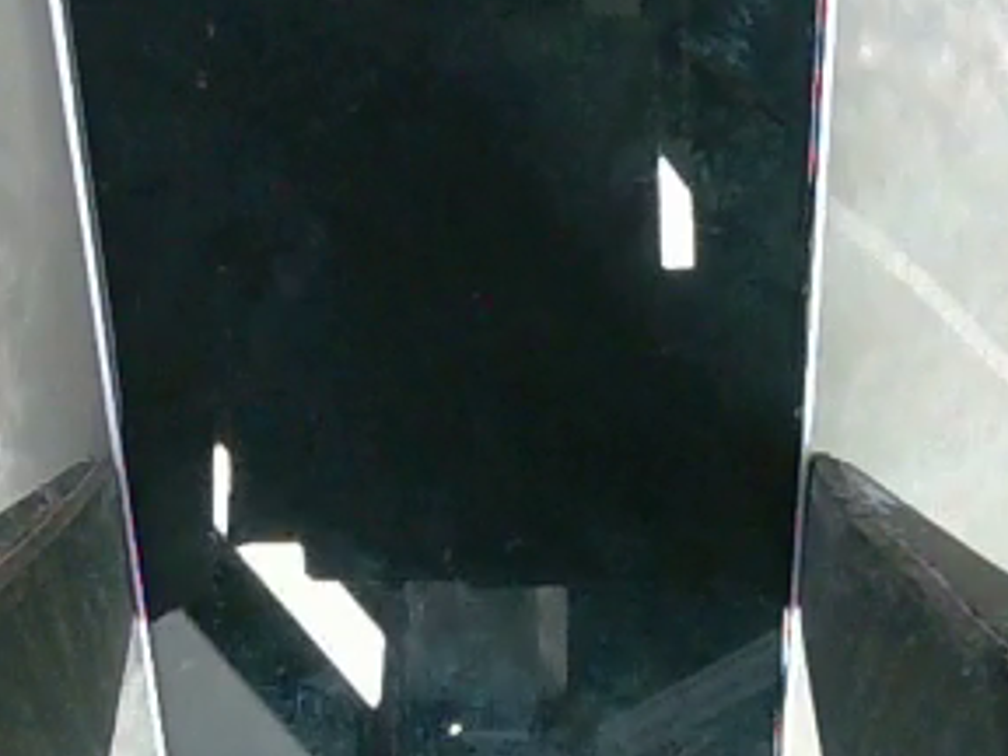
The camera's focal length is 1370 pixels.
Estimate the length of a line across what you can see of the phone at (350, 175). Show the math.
Real size: about 7.0 cm
Opposite edges: (89, 175), (810, 175)
Size in the image = 810 - 89 = 721 px
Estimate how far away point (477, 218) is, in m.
0.133
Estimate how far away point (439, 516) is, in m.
0.144
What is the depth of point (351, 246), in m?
0.134
